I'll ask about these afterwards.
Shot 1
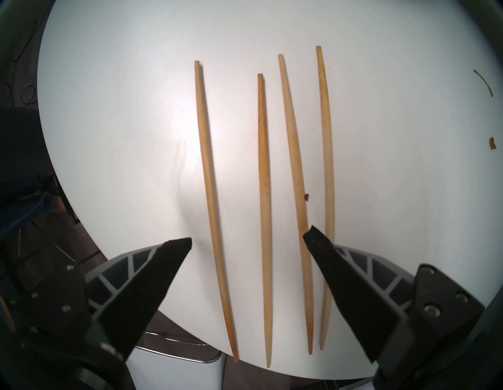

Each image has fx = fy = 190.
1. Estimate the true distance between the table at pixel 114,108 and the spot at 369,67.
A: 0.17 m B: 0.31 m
A: 0.17 m
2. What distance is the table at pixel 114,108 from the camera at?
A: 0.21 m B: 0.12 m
B: 0.12 m
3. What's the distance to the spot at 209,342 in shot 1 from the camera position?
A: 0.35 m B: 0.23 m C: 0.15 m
C: 0.15 m
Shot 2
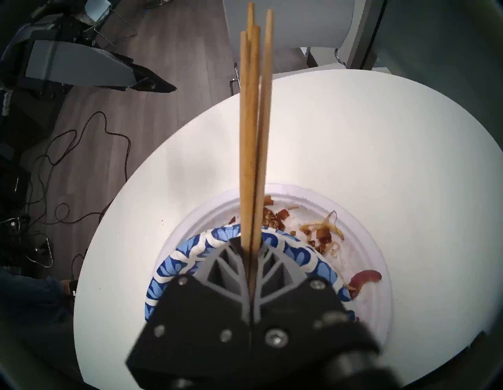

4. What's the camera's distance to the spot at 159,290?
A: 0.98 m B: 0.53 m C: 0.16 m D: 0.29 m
C: 0.16 m
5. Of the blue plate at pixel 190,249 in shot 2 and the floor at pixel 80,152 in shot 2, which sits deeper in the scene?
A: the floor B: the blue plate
A: the floor
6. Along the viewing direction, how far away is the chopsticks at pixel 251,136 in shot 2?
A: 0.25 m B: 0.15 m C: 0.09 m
C: 0.09 m
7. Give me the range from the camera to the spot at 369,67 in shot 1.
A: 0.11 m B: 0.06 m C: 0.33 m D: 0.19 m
A: 0.11 m
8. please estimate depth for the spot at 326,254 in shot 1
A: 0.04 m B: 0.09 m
B: 0.09 m
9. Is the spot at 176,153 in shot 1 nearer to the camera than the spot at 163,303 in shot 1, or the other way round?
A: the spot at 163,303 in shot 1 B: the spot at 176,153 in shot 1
B: the spot at 176,153 in shot 1
